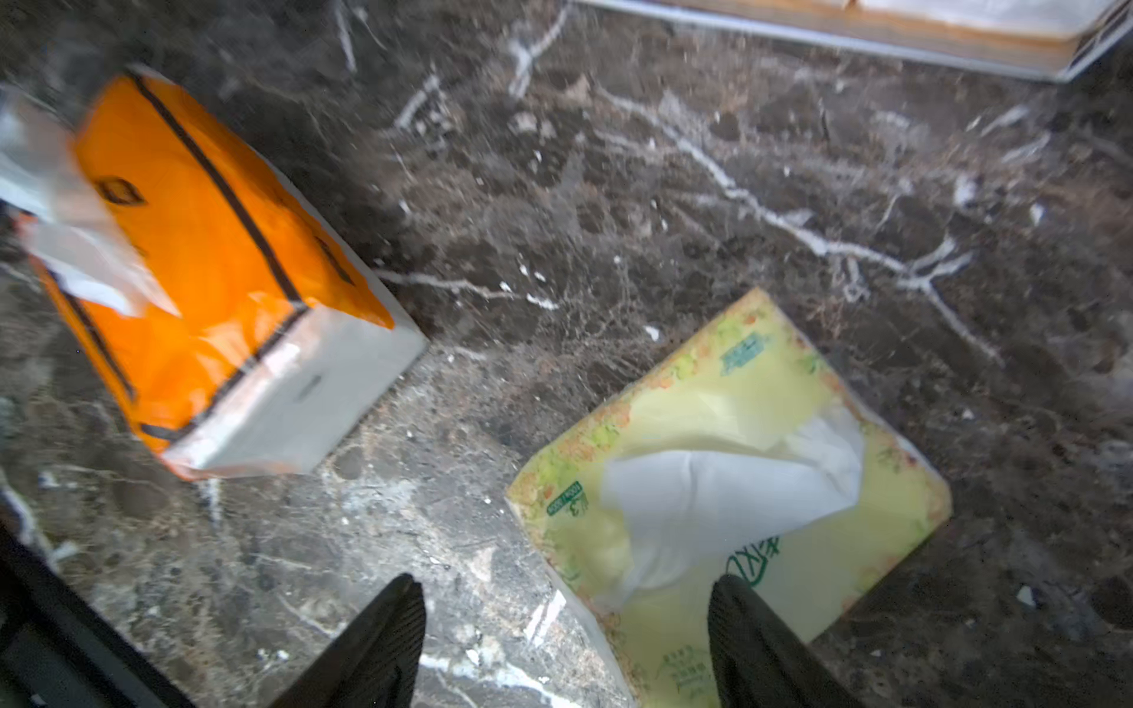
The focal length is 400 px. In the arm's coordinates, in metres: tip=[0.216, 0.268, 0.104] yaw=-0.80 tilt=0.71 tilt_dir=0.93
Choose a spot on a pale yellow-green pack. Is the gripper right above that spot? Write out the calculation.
Pale yellow-green pack: pixel (735, 478)
Spot straight below the gripper: (579, 554)
Offset right in the image ~ 0.050 m
Offset up in the image ~ 0.024 m
Image right, in the arm's axes = (cos(yaw), sin(yaw)) = (cos(-0.80), sin(-0.80)) = (0.697, -0.717)
Image up, in the arm's axes = (-sin(yaw), cos(yaw)) = (0.717, 0.697)
Move = offset right * image right + offset up * image up = 0.050 * (0.697, -0.717) + 0.024 * (0.717, 0.697) = (0.052, -0.019) m
New position = tip + move = (0.216, 0.268) + (0.052, -0.019) = (0.268, 0.249) m
Distance to move = sqrt(0.052**2 + (-0.019)**2) = 0.055 m
Lined up (within 0.02 m)? 0.055 >= 0.02, so no
